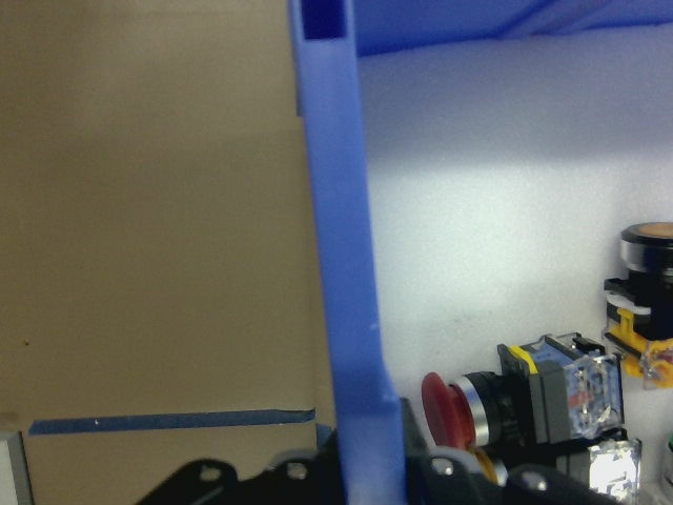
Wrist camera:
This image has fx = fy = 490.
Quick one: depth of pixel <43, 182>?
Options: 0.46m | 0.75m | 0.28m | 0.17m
0.28m
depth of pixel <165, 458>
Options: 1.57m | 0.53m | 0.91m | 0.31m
0.31m
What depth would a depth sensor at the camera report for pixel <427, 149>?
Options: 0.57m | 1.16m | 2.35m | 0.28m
0.28m
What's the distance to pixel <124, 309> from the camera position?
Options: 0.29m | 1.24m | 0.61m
0.29m
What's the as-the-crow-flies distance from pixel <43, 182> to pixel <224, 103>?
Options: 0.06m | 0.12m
0.12m
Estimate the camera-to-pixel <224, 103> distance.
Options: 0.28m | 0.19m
0.28m
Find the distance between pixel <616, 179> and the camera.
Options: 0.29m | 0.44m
0.29m
